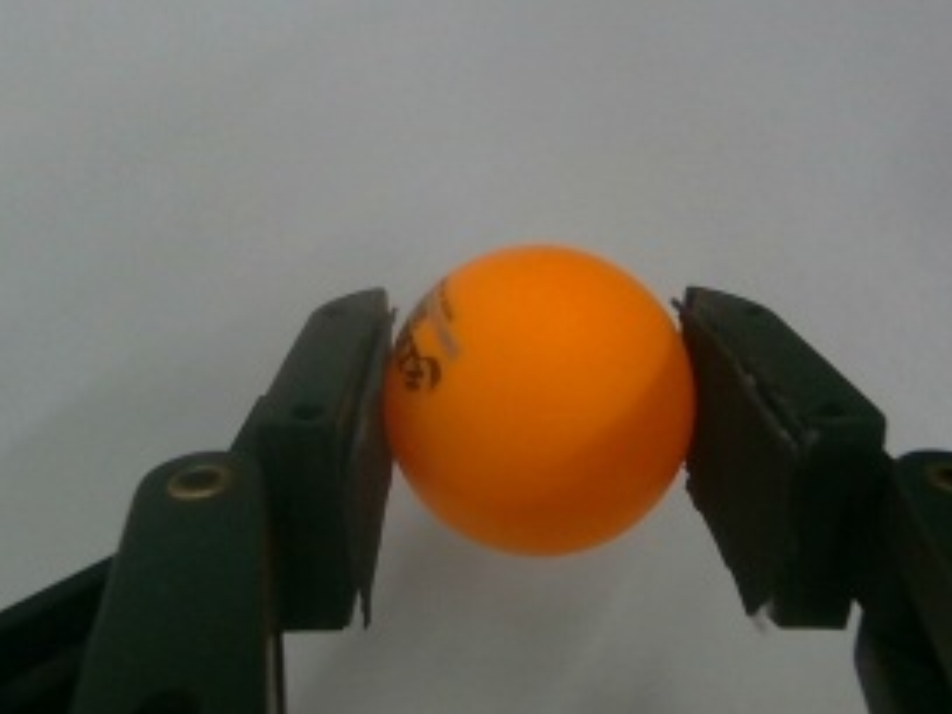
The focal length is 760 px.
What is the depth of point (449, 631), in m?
0.13
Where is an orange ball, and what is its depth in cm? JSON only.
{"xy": [537, 372], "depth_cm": 7.3}
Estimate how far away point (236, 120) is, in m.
0.18
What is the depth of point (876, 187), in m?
0.22
